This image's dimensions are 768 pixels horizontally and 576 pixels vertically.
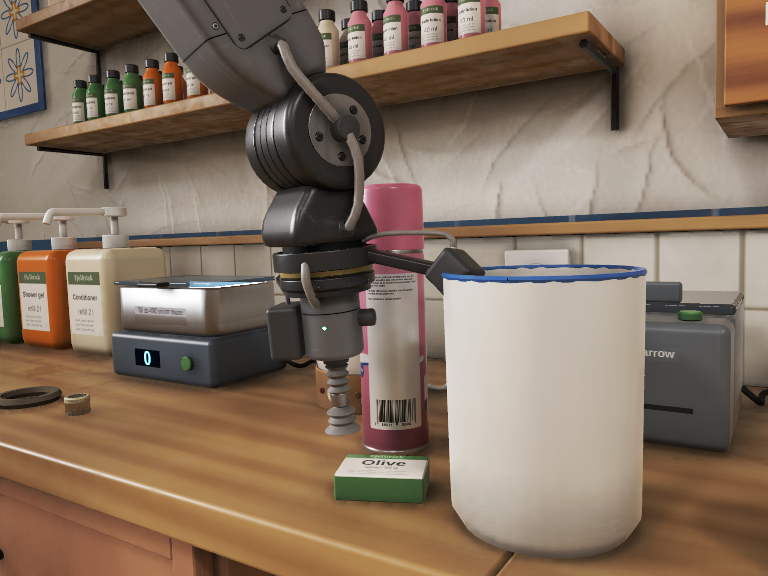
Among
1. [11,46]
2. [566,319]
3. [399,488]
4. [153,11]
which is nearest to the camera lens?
[566,319]

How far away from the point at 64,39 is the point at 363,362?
1.149m

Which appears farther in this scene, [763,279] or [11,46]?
[11,46]

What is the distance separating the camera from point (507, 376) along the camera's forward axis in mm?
326

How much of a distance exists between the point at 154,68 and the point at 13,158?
762 millimetres

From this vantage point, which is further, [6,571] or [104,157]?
[104,157]

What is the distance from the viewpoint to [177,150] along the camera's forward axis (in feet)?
4.091

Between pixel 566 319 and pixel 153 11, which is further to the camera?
pixel 153 11

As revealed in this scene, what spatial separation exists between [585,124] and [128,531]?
0.698 metres

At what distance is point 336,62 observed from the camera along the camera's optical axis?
0.854 m

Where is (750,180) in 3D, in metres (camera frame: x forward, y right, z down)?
(0.722, 0.424, -0.124)

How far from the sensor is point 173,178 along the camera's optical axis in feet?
4.136

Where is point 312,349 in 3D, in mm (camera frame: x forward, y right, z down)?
(411, -47, 40)

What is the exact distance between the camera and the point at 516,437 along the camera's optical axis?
32.7cm

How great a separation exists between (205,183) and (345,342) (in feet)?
2.949

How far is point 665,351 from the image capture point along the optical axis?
0.489 m

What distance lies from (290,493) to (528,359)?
0.674 feet

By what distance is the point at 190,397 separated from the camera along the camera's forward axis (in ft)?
2.319

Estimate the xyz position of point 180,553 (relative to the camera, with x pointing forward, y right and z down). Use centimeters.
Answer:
(45.9, -15.0, 19.5)

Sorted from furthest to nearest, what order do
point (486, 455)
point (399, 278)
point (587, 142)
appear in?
1. point (587, 142)
2. point (399, 278)
3. point (486, 455)

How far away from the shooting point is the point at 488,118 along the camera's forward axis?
2.913 ft

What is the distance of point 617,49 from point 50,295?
36.62 inches

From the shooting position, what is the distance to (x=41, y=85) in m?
1.469
